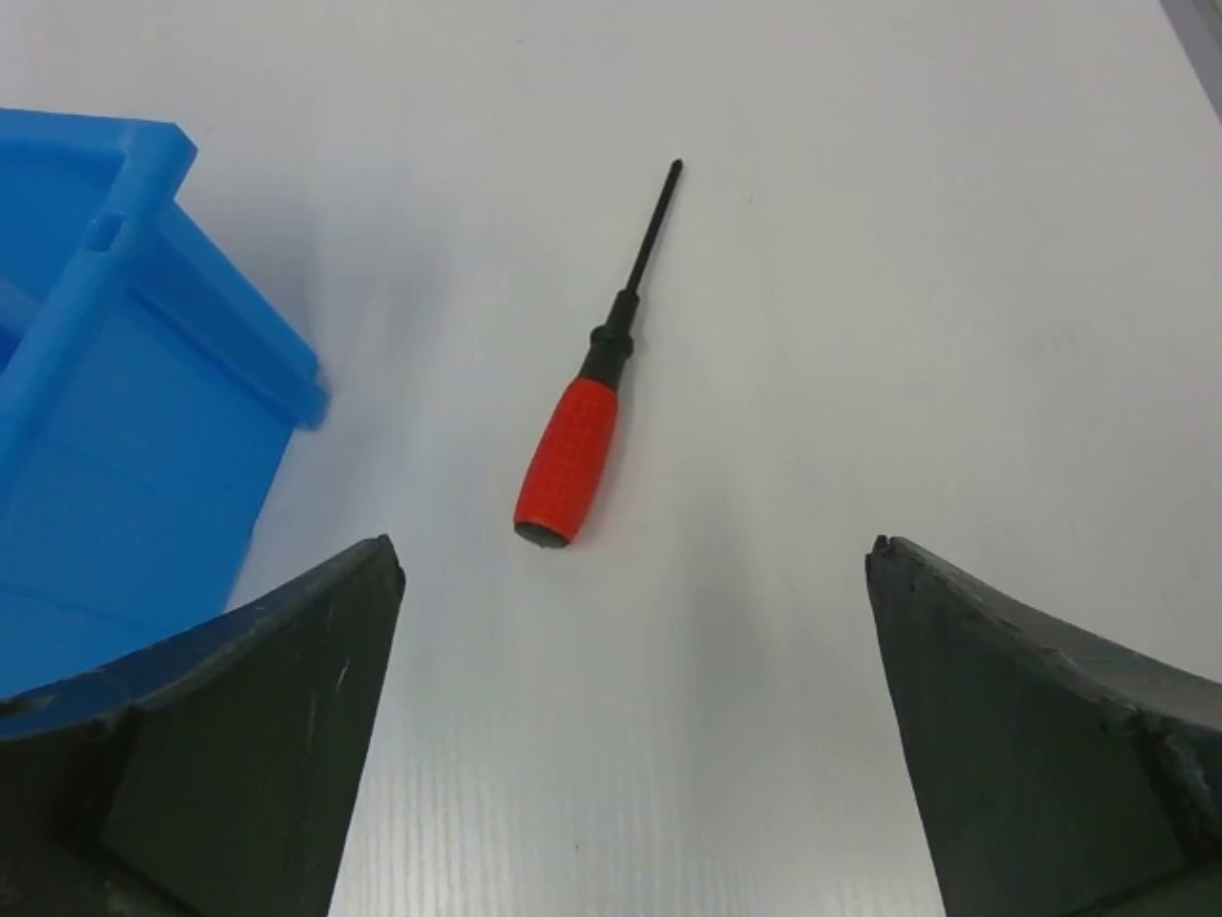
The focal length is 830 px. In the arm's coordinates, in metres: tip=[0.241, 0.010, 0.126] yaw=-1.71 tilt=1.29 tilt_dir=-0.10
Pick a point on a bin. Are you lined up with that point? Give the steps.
Bin: pixel (8, 402)
Spot straight below the gripper: (687, 663)
Gap right in the picture ≈ -0.146 m
Gap up in the picture ≈ 0.043 m
Picture right, in the arm's axes = (cos(yaw), sin(yaw)) = (cos(-1.71), sin(-1.71)) = (-0.139, -0.990)
Picture up, in the arm's axes = (-sin(yaw), cos(yaw)) = (0.990, -0.139)
Move = gap right × picture right + gap up × picture up = -0.146 × (-0.139, -0.990) + 0.043 × (0.990, -0.139) = (0.063, 0.139) m
Target = tip + move = (0.241, 0.010) + (0.063, 0.139) = (0.304, 0.149) m
Distance to move = √(0.063² + 0.139²) = 0.153 m
Lined up (within 0.02 m)? 0.153 ≥ 0.02, so no
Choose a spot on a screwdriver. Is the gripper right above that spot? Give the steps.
Screwdriver: pixel (577, 444)
Spot straight below the gripper: (687, 663)
Gap right in the picture ≈ -0.033 m
Gap up in the picture ≈ 0.068 m
Picture right, in the arm's axes = (cos(yaw), sin(yaw)) = (cos(-1.71), sin(-1.71)) = (-0.139, -0.990)
Picture up, in the arm's axes = (-sin(yaw), cos(yaw)) = (0.990, -0.139)
Move = gap right × picture right + gap up × picture up = -0.033 × (-0.139, -0.990) + 0.068 × (0.990, -0.139) = (0.072, 0.023) m
Target = tip + move = (0.241, 0.010) + (0.072, 0.023) = (0.313, 0.033) m
Distance to move = √(0.072² + 0.023²) = 0.076 m
Lined up (within 0.02 m)? 0.076 ≥ 0.02, so no
